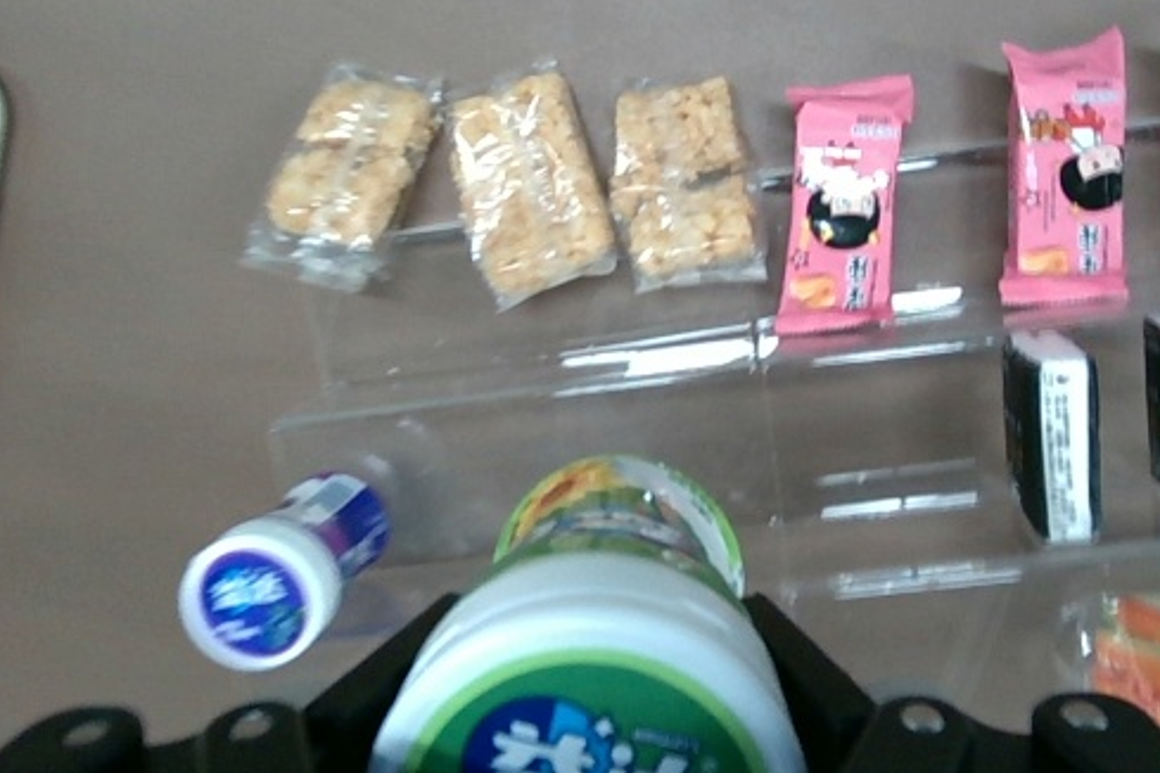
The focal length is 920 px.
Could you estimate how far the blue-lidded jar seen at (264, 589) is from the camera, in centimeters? 34.9
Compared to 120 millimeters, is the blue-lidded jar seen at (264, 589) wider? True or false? False
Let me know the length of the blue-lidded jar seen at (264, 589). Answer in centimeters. 9.5
